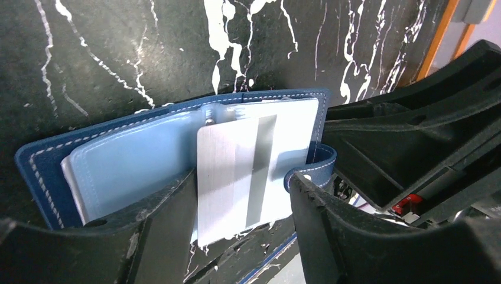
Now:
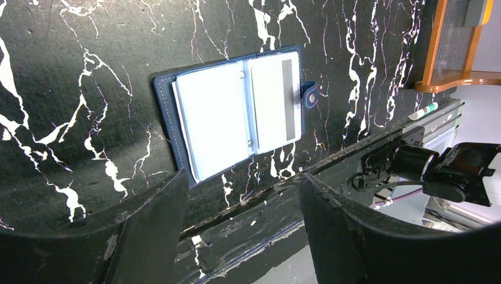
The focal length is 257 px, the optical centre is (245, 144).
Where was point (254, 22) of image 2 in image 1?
[202, 18]
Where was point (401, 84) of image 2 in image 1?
[389, 91]
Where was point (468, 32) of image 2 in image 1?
[462, 28]
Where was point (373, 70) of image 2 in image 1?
[366, 79]
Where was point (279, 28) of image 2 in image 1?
[249, 29]
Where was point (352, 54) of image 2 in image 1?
[348, 62]
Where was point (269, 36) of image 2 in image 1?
[230, 45]
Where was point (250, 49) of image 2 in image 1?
[194, 72]
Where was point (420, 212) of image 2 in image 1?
hidden
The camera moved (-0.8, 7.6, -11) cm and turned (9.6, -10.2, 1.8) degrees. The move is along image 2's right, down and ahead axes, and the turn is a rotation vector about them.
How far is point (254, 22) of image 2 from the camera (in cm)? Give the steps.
In image 1: (202, 18)
Lens distortion: small
Corrected for the turn = (202, 18) rotated by (-9.6, 10.2, -1.8) degrees = (246, 70)
Parallax in y = 70 - 22 = 48 px
Pixels from centre = 70 - 144 = -74 px
Depth = (focal length · move down - pixels from centre · move ahead) / parallax = (257 · 7.6 - (-74) · (-11)) / 48 = (1953.2 - 814) / 48 = 1139.2 / 48 = 23.7 cm
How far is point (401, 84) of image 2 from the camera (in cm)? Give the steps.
In image 1: (389, 91)
Lens distortion: small
Corrected for the turn = (389, 91) rotated by (-9.6, 10.2, -1.8) degrees = (451, 125)
Parallax in x = 451 - 401 = 50 px
Pixels from centre = 451 - 245 = 206 px
Depth = (focal length · move right - pixels from centre · move ahead) / parallax = (257 · (-0.8) - 206 · (-11)) / 50 = (-205.6 - (-2266)) / 50 = 2060.4 / 50 = 41.2 cm
